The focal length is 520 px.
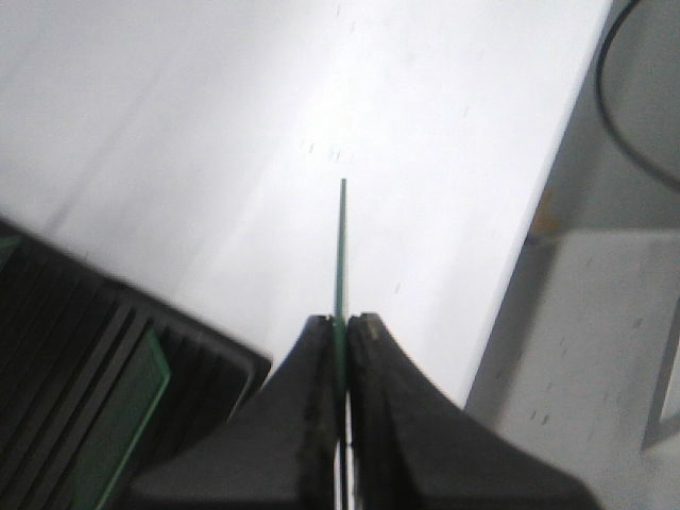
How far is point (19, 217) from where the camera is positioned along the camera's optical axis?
29.0 cm

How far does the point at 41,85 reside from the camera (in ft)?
1.022

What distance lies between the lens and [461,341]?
298mm

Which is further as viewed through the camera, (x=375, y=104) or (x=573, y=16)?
(x=573, y=16)

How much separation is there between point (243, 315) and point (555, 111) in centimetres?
23.9

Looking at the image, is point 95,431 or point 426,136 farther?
point 426,136

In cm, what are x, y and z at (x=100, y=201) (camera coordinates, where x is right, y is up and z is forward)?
(-13.6, 1.7, 29.7)

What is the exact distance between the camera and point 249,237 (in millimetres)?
302

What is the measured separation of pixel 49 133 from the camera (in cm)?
30.5

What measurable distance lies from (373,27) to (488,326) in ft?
0.676

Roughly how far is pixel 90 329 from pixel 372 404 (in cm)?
20.3

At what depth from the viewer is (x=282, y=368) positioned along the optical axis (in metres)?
0.097

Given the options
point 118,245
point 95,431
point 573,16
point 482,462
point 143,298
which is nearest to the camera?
point 482,462

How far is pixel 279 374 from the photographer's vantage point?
94 mm

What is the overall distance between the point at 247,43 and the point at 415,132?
122mm

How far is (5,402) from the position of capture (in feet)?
0.780

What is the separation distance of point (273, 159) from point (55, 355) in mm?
154

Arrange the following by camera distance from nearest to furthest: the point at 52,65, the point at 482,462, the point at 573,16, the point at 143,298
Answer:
the point at 482,462 < the point at 143,298 < the point at 52,65 < the point at 573,16

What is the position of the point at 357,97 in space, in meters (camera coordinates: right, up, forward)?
(0.011, 0.086, 0.333)

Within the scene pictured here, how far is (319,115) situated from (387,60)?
61 millimetres

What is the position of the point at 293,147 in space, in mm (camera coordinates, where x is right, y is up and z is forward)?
(-29, 52, 320)

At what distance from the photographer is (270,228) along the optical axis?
0.304 m

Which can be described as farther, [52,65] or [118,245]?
[52,65]
